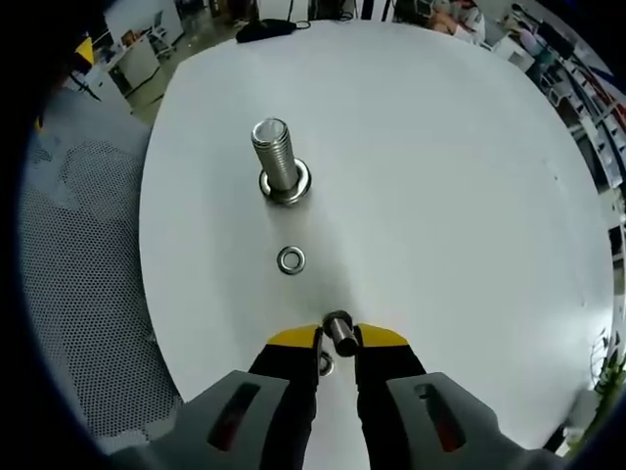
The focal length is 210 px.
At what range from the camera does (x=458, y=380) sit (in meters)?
0.122

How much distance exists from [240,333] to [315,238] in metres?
0.091

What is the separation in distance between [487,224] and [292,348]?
19.9cm

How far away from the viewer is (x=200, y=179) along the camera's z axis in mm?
159

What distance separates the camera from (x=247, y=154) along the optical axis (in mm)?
166

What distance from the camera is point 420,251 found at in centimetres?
14.9

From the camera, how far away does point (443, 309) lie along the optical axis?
0.138 meters

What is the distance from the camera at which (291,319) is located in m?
0.135

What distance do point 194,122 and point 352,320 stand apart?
0.857 ft

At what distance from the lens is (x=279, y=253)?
14.5 cm

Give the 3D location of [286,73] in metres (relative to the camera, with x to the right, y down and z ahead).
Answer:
(-0.052, -0.205, 0.200)

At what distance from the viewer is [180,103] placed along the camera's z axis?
191mm

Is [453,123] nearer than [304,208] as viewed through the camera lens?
No

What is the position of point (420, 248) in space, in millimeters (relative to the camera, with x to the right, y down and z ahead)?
(73, 10, 150)

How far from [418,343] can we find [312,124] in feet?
0.687

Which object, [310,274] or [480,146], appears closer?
[310,274]

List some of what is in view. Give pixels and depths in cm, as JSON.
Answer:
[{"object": "white table", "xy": [440, 196], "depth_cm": 16.2}, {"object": "threaded steel stud", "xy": [274, 155], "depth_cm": 9.9}, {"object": "small metal washer", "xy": [327, 364], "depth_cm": 12.6}]

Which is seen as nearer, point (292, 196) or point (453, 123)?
point (292, 196)
